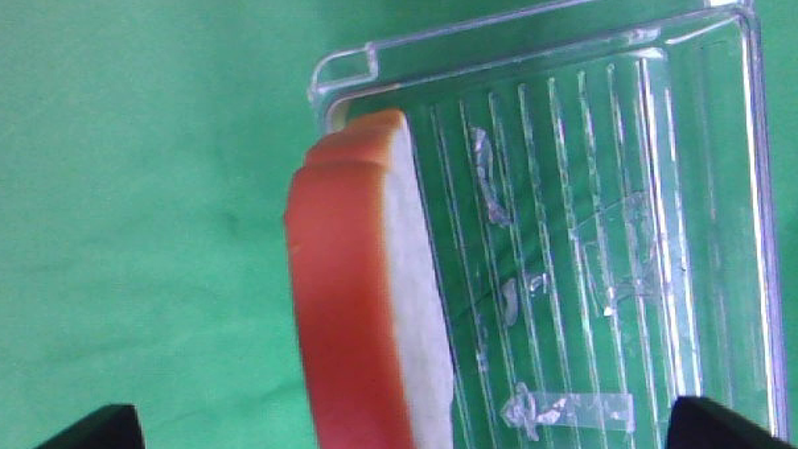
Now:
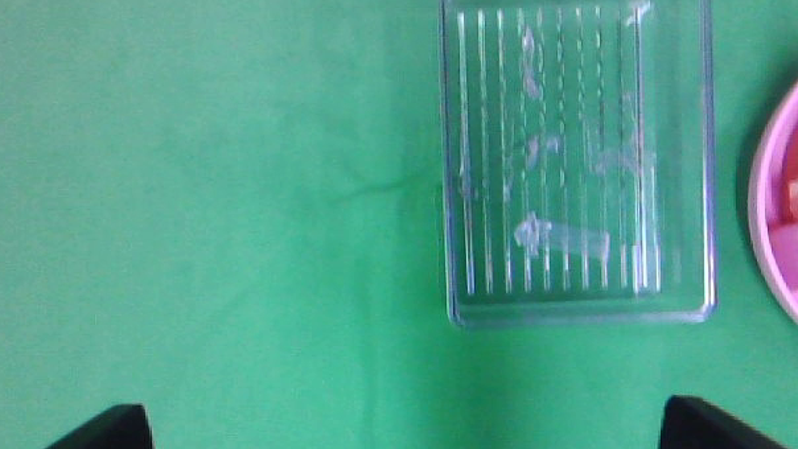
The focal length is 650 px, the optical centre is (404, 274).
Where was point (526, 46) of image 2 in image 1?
[480, 155]
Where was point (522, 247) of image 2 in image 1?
[514, 430]
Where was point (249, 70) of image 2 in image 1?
[81, 261]
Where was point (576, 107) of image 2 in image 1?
[564, 226]
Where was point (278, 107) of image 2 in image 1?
[137, 304]
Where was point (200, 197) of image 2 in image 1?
hidden
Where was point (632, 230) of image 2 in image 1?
[663, 380]
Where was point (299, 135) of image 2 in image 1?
[176, 335]
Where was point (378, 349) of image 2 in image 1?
out of view
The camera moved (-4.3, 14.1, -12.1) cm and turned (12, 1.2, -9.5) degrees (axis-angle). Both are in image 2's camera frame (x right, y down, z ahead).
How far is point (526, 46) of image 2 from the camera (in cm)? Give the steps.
Same point in image 1: (480, 155)
Lens distortion: small
Corrected for the turn = (480, 155) rotated by (-12, -1.2, 9.5) degrees = (472, 305)
Parallax in y = 305 − 46 = 259 px
Pixels from centre = 305 − 274 = 31 px
Depth = (focal length × move down − pixels from centre × move ahead) / parallax = (650 × 14.1 − 31 × (-12.1)) / 259 = (9165 − (-375.1)) / 259 = 9540.1 / 259 = 36.8 cm
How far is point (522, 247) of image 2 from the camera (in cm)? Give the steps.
Same point in image 1: (514, 430)
Lens distortion: small
Corrected for the turn = (514, 430) rotated by (-12, -1.2, 9.5) degrees = (467, 599)
Parallax in y = 599 − 247 = 352 px
Pixels from centre = 599 − 274 = 325 px
Depth = (focal length × move down − pixels from centre × move ahead) / parallax = (650 × 14.1 − 325 × (-12.1)) / 352 = (9165 − (-3932.5)) / 352 = 13097.5 / 352 = 37.2 cm
